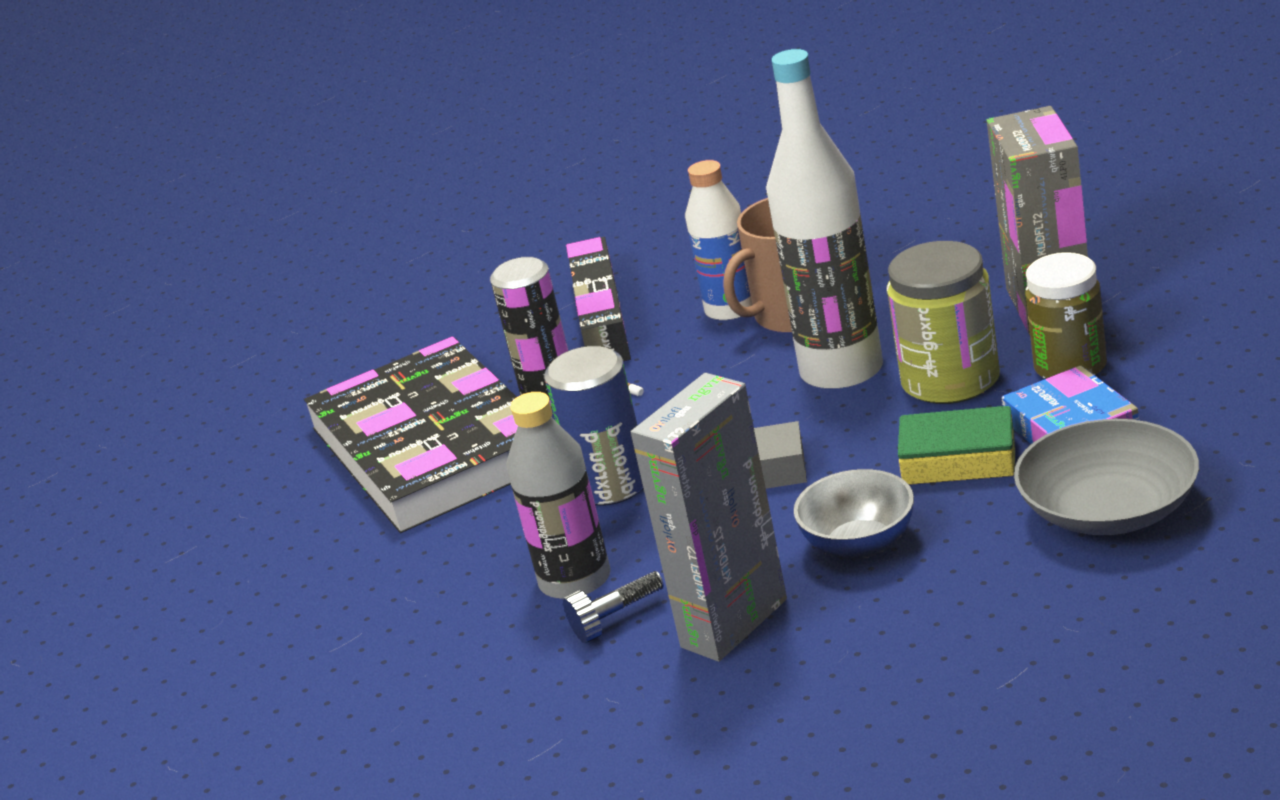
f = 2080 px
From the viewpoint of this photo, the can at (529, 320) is 1.86 m away.
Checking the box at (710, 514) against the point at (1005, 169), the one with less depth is the box at (710, 514).
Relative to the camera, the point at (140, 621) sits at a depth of 1.75 m.
